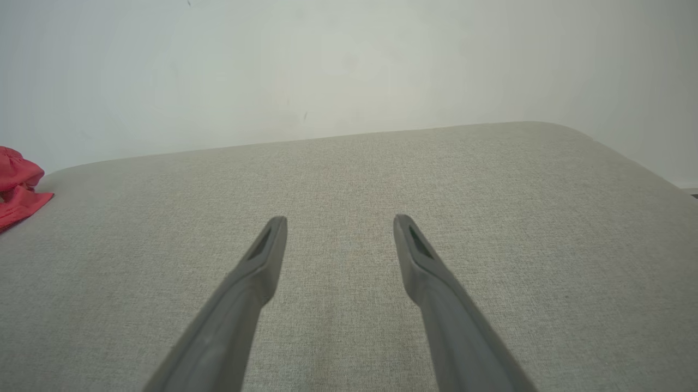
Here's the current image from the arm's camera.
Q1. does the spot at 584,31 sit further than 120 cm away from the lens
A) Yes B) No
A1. B

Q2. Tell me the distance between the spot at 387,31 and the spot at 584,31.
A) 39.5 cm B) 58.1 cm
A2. A

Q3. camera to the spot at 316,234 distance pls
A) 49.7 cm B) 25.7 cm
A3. B

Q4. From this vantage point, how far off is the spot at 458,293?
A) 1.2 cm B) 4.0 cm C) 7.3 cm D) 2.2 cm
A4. C

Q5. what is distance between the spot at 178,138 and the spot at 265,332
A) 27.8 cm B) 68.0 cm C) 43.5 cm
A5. B

